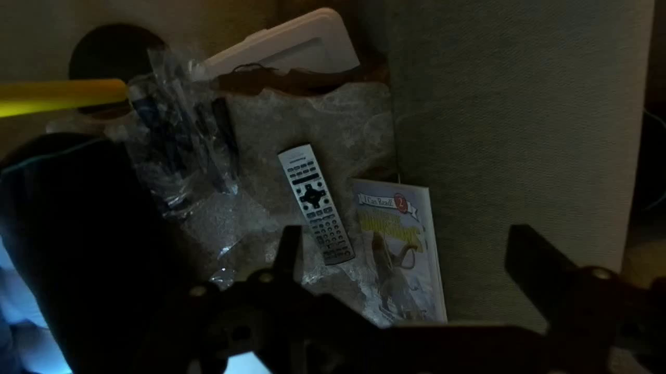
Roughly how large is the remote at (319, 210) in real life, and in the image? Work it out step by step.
Real span ~ 18.8 cm
Opposite edges: (292, 148), (341, 261)
Span in pixels = sqrt((341 - 292)**2 + (261 - 148)**2) = 123 px
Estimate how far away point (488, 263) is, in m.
0.419
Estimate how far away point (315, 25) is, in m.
0.849
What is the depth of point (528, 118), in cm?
36.6
